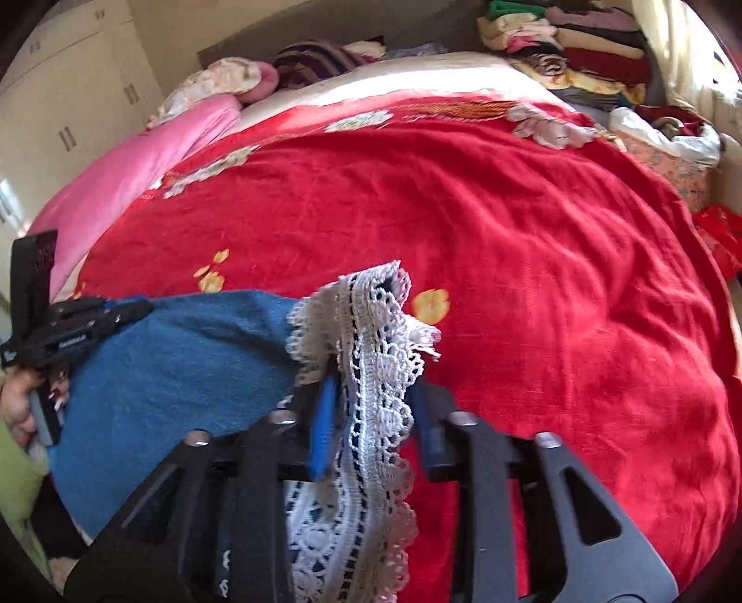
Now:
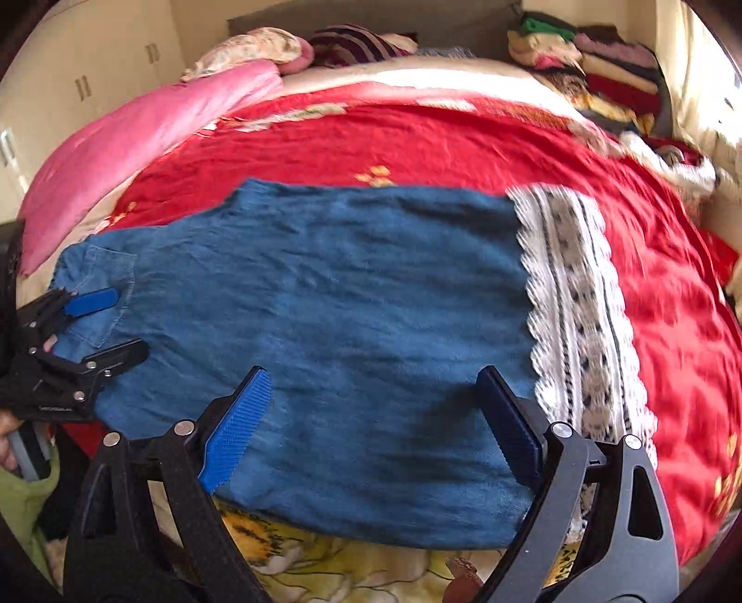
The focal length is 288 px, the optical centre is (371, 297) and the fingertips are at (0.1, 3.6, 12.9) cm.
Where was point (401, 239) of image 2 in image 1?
[180, 371]
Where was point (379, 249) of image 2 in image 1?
[166, 382]
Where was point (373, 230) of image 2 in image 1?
[165, 362]
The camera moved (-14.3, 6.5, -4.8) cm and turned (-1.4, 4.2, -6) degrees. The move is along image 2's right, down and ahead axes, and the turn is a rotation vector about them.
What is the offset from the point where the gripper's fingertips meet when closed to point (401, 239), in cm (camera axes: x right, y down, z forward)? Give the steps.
Match in image 1: (180, 371)
Lens distortion: too large to triangulate
Estimated depth ≈ 17.4 cm
Right of the camera = (x - centre x) * depth / focal length = (401 - 371) * 17.4 / 288 = 1.8 cm
Down from the camera = (y - centre y) * depth / focal length = (239 - 297) * 17.4 / 288 = -3.5 cm
From the fingertips = (right, down, depth) - fingertips = (1.8, -3.5, 17.4) - (0.1, 3.6, 12.9) = (1.7, -7.1, 4.5) cm
Is that point where the fingertips would close? no
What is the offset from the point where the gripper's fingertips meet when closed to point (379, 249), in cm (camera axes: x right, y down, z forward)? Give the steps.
Match in image 1: (166, 382)
Lens distortion: too large to triangulate
Estimated depth ≈ 17.1 cm
Right of the camera = (x - centre x) * depth / focal length = (379 - 371) * 17.1 / 288 = 0.5 cm
Down from the camera = (y - centre y) * depth / focal length = (249 - 297) * 17.1 / 288 = -2.9 cm
From the fingertips = (right, down, depth) - fingertips = (0.5, -2.9, 17.1) - (0.1, 3.6, 12.9) = (0.4, -6.5, 4.2) cm
Is that point where the fingertips would close? no
